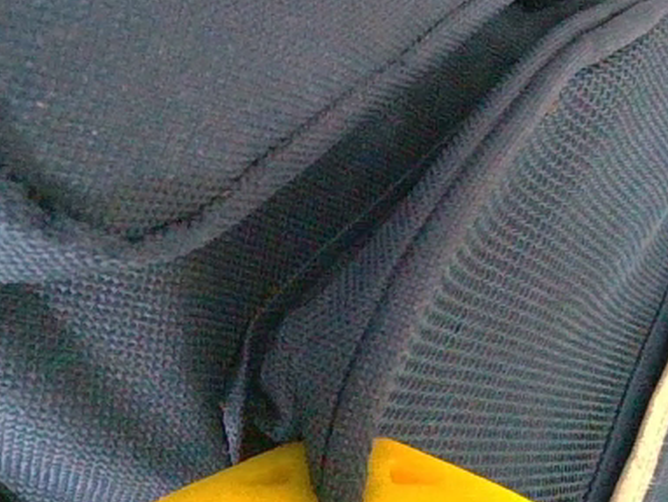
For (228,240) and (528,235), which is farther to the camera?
(528,235)

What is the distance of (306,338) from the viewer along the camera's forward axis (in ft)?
0.264

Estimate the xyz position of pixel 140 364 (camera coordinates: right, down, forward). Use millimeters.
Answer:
(-22, 13, 78)

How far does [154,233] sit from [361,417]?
0.028 meters

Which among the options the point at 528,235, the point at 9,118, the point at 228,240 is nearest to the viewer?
the point at 9,118

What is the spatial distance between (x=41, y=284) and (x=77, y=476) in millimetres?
27

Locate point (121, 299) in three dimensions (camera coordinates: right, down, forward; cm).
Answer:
(-2.3, 0.5, 7.4)

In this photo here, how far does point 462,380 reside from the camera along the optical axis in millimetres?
99

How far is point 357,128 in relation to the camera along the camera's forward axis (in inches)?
3.40

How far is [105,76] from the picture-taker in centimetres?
6.4

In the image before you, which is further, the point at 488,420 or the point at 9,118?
the point at 488,420

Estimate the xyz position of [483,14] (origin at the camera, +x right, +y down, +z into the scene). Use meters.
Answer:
(0.022, -0.034, 0.099)

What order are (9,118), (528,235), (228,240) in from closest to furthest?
(9,118) < (228,240) < (528,235)

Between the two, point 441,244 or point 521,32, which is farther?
point 521,32

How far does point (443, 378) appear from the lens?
9.6 centimetres

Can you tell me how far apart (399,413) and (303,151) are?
0.123ft

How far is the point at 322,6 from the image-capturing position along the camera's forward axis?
80 mm

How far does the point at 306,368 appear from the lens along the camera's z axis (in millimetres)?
78

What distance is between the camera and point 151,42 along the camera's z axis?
67mm

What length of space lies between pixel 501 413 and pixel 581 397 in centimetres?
2.8

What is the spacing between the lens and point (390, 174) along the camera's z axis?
0.315 ft

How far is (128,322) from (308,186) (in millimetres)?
27
